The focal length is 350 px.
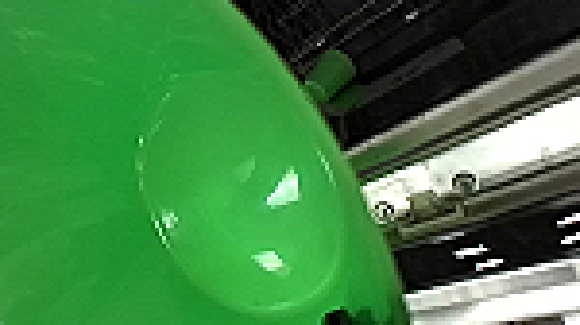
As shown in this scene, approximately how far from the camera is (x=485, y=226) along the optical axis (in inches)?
7.99

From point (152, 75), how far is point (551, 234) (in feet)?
0.708

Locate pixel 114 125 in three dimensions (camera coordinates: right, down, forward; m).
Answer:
(-0.080, -0.017, 0.161)

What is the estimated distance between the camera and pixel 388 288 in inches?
3.19

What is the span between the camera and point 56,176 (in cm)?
16.4

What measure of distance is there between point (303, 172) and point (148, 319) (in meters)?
0.114

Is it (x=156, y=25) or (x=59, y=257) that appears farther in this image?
(x=59, y=257)

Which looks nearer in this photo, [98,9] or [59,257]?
[98,9]

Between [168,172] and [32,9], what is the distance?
0.081 metres

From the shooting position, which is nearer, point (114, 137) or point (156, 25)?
point (156, 25)

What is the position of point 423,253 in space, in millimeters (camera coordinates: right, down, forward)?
(88, 60, 227)

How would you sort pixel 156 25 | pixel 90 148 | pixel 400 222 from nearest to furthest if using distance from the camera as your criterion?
pixel 156 25
pixel 90 148
pixel 400 222

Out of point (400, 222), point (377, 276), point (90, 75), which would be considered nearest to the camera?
point (377, 276)

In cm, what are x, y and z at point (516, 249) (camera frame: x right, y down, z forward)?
(13.1, 5.1, 19.8)

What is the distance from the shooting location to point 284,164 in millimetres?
131

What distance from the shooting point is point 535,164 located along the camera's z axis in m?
0.192

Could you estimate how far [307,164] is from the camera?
0.406ft

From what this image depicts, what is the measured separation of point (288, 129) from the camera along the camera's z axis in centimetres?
12.1

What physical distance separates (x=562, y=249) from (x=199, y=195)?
0.196 meters

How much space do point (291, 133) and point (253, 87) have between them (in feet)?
0.069

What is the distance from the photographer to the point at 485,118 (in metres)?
0.192

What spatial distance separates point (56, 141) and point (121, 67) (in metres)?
0.052

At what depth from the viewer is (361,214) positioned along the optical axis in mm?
82
